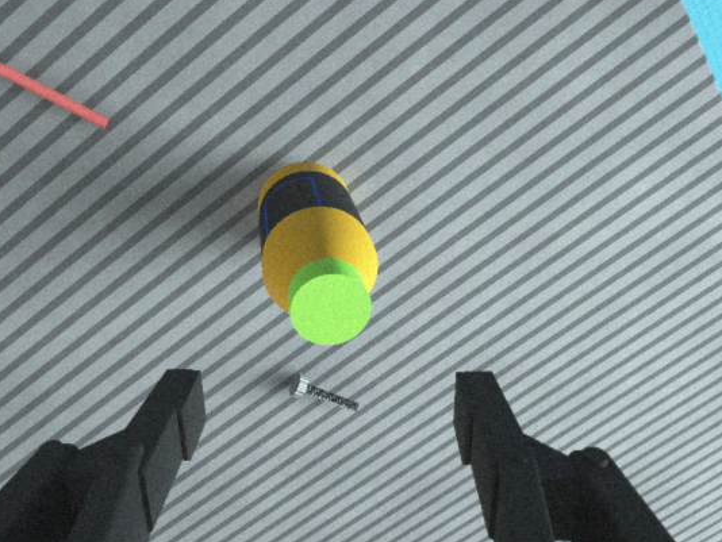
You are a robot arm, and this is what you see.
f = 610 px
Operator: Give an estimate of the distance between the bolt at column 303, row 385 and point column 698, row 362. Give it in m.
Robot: Best guess: 0.263 metres.
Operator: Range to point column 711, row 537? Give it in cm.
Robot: The depth is 50.5 centimetres.
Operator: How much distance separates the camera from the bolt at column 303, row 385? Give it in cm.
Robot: 35.4 centimetres or so.
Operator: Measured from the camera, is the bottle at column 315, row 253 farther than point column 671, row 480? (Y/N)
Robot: N
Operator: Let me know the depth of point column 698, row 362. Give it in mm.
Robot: I'd estimate 416 millimetres.
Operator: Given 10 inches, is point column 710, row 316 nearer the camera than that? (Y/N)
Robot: N
